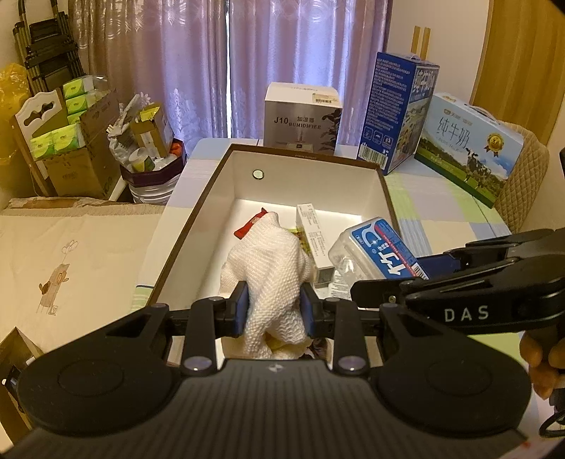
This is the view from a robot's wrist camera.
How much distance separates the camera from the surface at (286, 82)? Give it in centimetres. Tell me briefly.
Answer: I'd estimate 132 cm.
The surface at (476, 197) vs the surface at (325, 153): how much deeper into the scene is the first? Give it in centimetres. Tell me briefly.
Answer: About 8 cm.
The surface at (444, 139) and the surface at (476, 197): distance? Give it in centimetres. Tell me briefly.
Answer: About 17 cm apart.
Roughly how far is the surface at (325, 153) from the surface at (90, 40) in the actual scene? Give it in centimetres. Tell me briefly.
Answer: My estimate is 170 cm.
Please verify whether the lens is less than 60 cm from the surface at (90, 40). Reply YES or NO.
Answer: NO
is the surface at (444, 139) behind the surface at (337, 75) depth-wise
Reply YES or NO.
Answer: NO
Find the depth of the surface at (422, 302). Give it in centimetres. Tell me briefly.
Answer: About 10 cm from the camera.
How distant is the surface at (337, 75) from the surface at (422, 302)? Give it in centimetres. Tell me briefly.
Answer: Somewhere around 144 cm.
